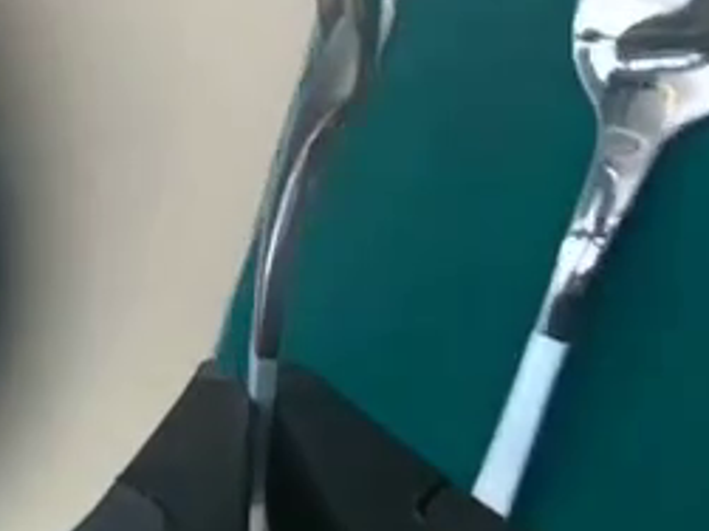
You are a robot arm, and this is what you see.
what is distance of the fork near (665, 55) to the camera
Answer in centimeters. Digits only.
12.1
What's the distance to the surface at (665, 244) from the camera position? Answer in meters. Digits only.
0.123
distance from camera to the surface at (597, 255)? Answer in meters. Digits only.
0.127
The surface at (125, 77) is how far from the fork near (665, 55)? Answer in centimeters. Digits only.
10.0
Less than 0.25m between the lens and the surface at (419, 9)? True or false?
true
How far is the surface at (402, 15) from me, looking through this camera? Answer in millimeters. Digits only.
137
